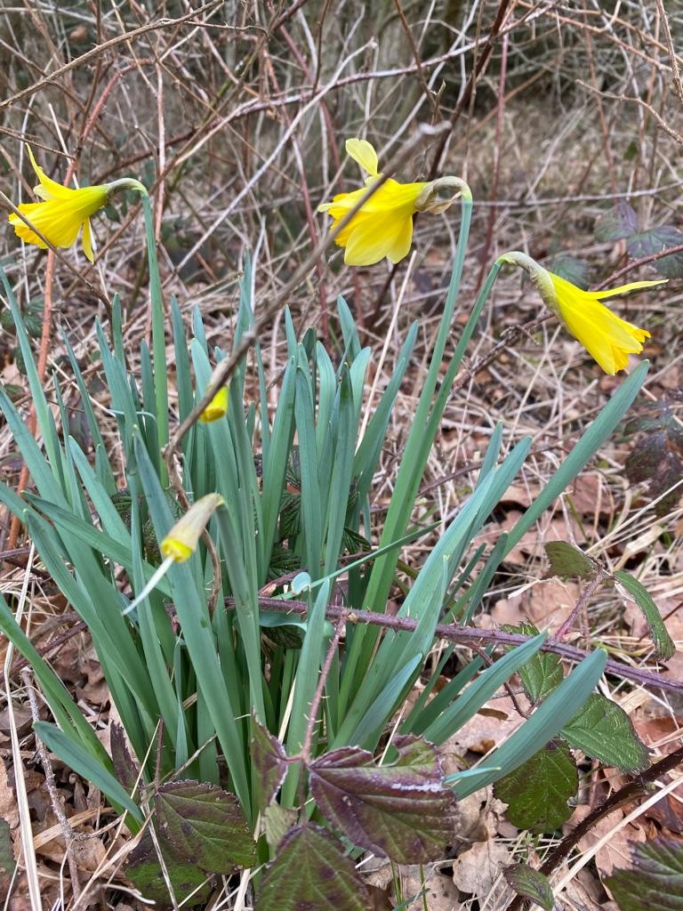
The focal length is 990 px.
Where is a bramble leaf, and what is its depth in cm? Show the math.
Position in the image: (387, 800)
Endpoints: (309, 769), (453, 827)
Size in the image = √((453 - 309)² + (827 - 769)²) = 155 px
Physical size ≈ 7.4 cm
Depth = focal length × physical size / size in the image = 990 × 7.4 / 155 = 47.3 cm
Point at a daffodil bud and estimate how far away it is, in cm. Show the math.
Position in the image: (189, 529)
Endpoints: (166, 559), (216, 494)
Size in the image = √((216 - 166)² + (559 - 494)²) = 82 px
Physical size ≈ 3.3 cm
Depth = focal length × physical size / size in the image = 990 × 3.3 / 82 = 39.8 cm
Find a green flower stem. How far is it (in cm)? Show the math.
Position in the image: (156, 329)
Endpoints: (137, 181), (166, 482)
Size in the image = √((166 - 137)² + (482 - 181)²) = 302 px
Physical size ≈ 18.3 cm
Depth = focal length × physical size / size in the image = 990 × 18.3 / 302 = 60.0 cm
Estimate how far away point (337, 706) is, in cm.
59.8
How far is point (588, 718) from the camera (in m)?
0.588
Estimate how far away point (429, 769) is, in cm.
47.6
